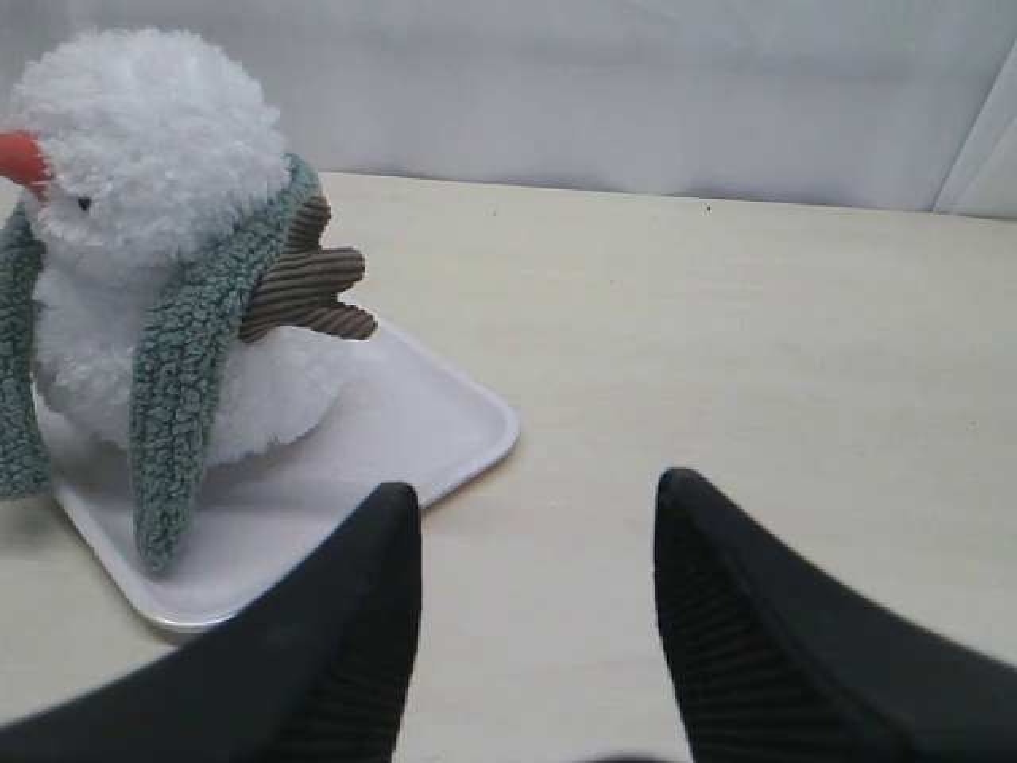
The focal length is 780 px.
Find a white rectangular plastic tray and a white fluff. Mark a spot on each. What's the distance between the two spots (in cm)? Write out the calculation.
White rectangular plastic tray: pixel (410, 422), depth ≈ 41.9 cm
White fluff: pixel (153, 127), depth ≈ 28.7 cm
Offset in the image plane ≈ 14.2 cm
Depth offset = 41.9 − 28.7 = 13.2 cm
Straight-line distance = √(offset in the image plane² + depth offset²) = √(14.2² + 13.2²) = 19.4 cm
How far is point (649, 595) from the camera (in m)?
0.34
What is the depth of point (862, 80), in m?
0.65
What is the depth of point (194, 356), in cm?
29.7
